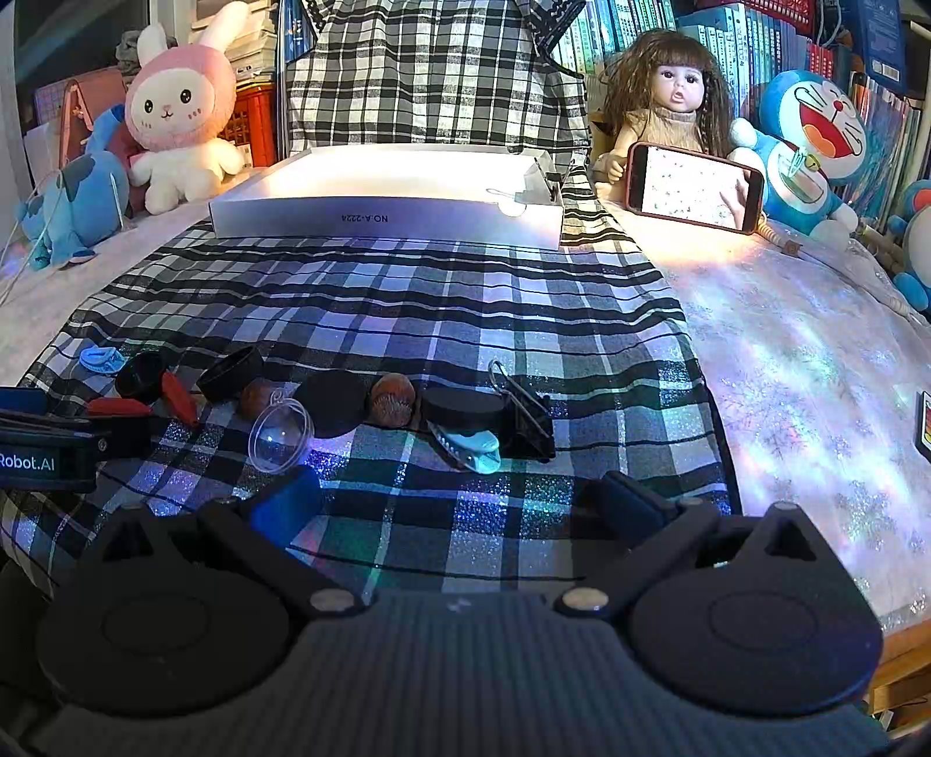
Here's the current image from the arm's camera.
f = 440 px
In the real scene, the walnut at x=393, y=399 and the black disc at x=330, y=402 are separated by 28 mm, point to point.
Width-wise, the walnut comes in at 19 mm.
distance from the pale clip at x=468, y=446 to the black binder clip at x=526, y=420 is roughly 26 mm
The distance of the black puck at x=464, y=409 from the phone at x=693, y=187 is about 397 mm.
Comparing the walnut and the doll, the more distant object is the doll.
